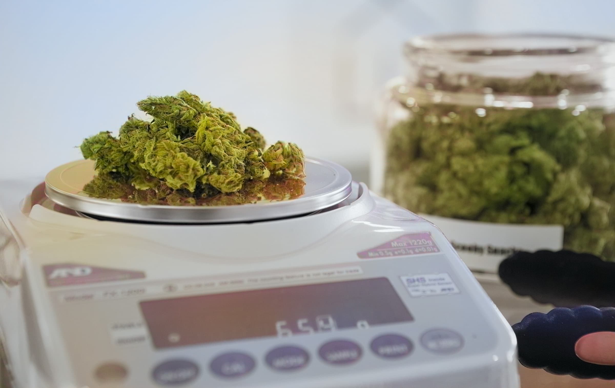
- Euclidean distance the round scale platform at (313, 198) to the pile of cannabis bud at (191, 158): 5.4 centimeters
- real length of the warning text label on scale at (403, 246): 3.3 centimeters
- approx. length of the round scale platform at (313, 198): 12.6 centimeters
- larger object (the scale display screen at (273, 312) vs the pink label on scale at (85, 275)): The scale display screen
